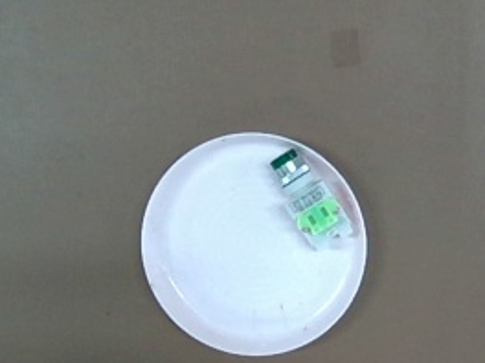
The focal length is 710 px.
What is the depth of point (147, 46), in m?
0.578
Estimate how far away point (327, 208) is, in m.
0.561
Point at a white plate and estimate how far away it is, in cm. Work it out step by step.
Position in the image: (234, 274)
Edges: (142, 243), (366, 243)
Size in the image = 366 - 142 = 224 px
True size ≈ 18.5 cm
Distance = focal length * true size / size in the image = 710 * 18.5 / 224 = 58.6 cm
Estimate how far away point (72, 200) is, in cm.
59.6
